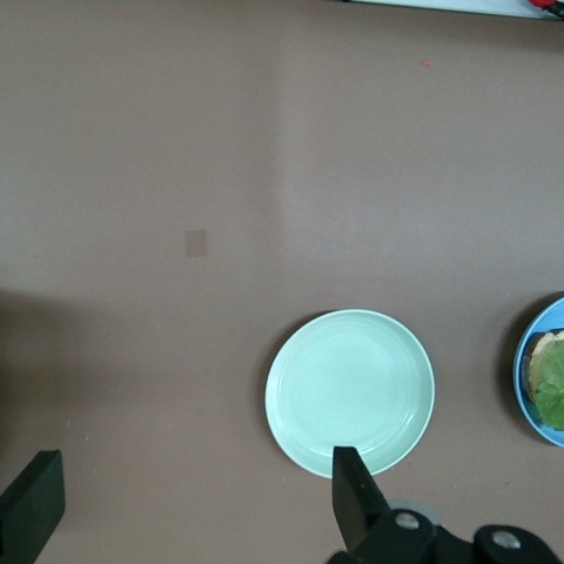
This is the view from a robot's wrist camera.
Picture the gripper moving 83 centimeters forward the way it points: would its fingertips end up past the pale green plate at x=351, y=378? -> yes
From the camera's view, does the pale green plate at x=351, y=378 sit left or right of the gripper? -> right
